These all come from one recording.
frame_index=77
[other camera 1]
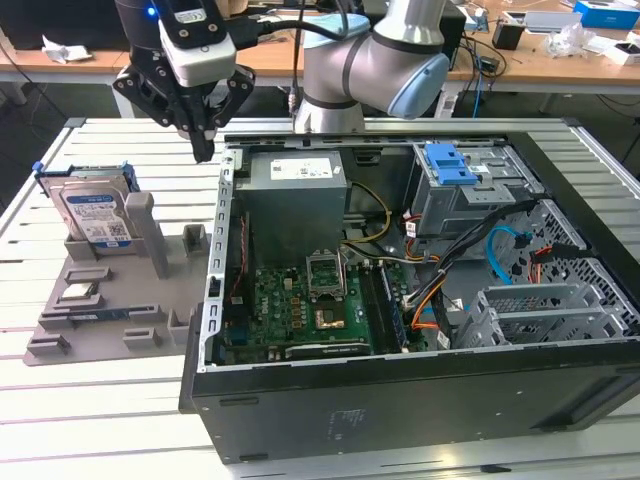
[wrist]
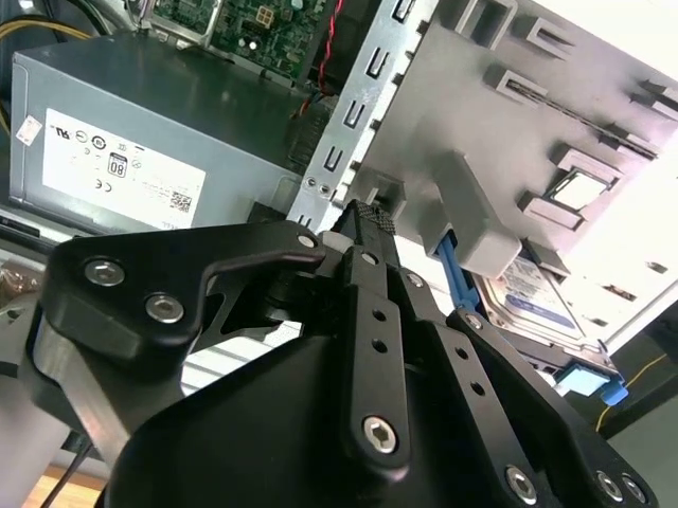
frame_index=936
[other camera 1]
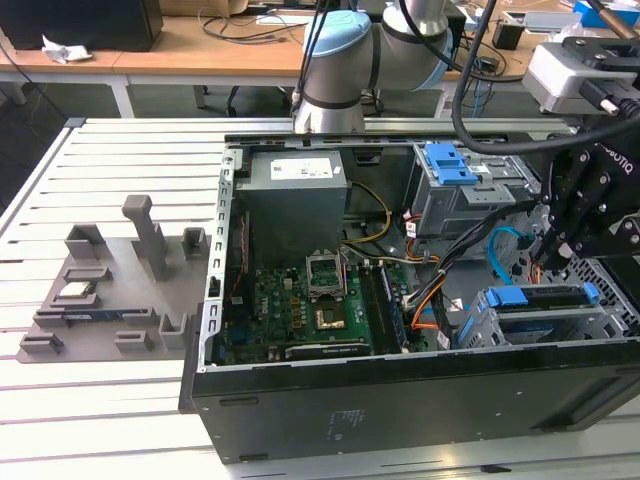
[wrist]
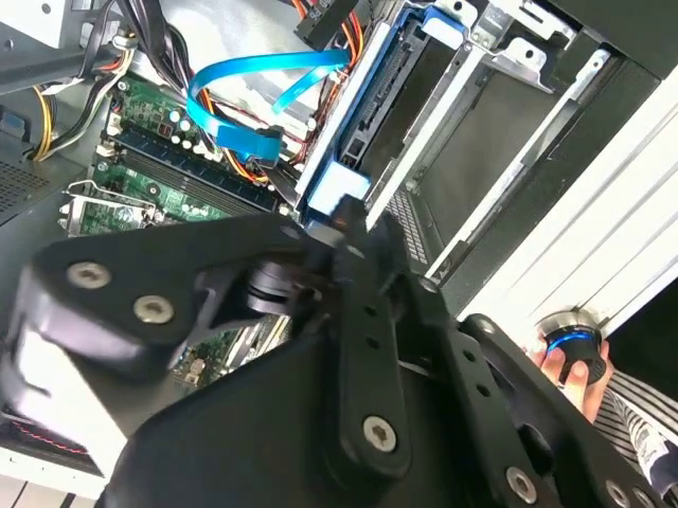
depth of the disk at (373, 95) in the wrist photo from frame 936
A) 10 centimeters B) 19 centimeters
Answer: B)
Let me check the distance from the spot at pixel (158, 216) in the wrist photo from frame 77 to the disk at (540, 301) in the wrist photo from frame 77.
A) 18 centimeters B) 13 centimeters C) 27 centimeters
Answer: C)
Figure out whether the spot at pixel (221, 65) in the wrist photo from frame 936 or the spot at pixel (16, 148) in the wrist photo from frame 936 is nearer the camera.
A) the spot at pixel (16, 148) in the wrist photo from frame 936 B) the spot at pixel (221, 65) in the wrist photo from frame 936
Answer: B)
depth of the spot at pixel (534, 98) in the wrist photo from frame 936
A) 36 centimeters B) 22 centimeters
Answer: B)
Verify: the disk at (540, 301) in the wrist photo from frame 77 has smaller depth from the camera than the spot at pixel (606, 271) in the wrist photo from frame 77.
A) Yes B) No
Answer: A)
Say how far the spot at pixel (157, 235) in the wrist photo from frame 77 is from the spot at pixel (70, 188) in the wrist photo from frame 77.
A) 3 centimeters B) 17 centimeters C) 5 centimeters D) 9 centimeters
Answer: B)
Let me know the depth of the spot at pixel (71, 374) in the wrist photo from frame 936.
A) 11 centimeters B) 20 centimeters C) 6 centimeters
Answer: C)
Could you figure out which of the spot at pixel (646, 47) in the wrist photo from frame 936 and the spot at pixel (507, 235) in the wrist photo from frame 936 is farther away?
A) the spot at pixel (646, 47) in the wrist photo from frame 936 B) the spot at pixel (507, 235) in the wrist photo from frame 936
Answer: B)
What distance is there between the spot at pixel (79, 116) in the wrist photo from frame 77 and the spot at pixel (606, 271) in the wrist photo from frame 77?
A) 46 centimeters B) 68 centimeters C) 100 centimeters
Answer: A)
